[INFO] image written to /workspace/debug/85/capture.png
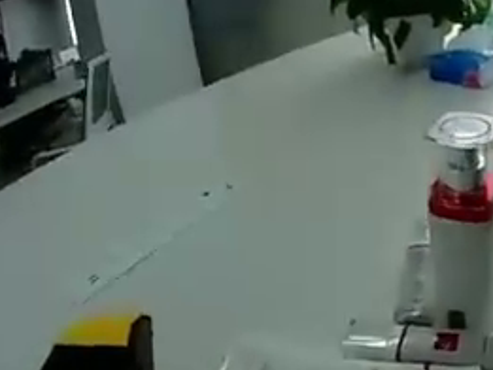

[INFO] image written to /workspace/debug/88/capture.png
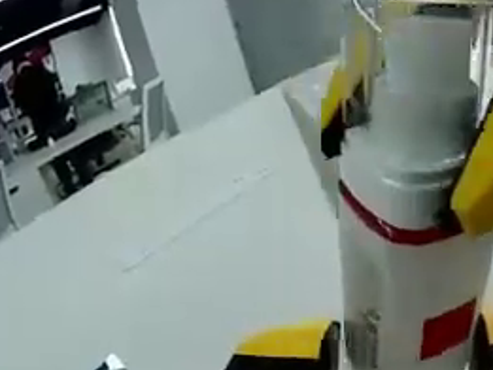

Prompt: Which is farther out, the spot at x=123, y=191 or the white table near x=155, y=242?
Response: spot at x=123, y=191

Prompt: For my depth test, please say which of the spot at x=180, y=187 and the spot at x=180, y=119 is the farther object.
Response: spot at x=180, y=119

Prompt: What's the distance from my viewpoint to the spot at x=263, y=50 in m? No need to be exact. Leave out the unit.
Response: 3.78

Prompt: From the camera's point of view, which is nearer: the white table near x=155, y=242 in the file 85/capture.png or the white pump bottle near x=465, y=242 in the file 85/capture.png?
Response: white pump bottle

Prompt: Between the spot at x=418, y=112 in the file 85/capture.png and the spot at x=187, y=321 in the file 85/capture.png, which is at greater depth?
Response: spot at x=418, y=112 in the file 85/capture.png

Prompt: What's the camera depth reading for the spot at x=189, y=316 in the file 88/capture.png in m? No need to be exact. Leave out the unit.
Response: 0.39

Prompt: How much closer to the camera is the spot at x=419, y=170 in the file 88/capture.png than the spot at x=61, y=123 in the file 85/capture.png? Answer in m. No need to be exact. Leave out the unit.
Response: 3.04

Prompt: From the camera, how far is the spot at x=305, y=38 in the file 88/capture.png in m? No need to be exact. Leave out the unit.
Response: 3.31

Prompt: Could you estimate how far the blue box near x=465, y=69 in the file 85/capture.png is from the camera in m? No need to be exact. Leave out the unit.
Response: 0.65

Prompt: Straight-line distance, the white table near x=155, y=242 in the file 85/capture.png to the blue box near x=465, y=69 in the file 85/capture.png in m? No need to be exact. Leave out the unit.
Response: 0.62

